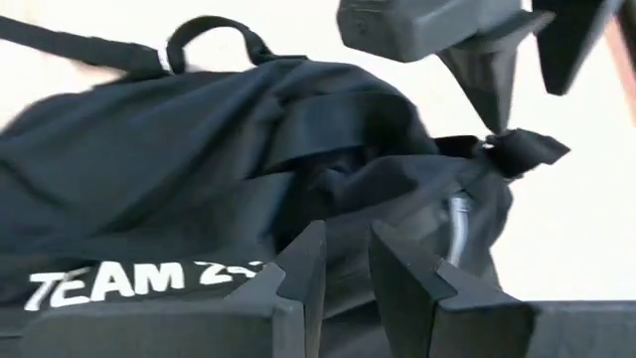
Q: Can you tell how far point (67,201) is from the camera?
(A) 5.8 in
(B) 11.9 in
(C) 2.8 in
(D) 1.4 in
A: B
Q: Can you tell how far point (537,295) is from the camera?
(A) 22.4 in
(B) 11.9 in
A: B
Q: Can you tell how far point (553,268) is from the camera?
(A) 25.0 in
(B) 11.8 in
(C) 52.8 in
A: B
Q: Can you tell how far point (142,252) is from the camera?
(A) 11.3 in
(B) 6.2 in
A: A
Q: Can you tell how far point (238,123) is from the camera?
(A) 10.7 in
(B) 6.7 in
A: A
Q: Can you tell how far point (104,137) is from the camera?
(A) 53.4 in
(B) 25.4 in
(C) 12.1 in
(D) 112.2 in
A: C
